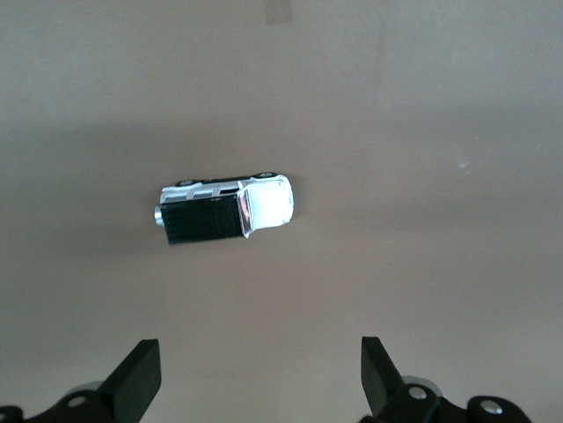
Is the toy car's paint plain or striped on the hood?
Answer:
Plain
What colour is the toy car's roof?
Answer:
The toy car's roof is black.
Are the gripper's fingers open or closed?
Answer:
The gripper's fingers are open.
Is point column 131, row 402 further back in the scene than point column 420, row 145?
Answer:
No
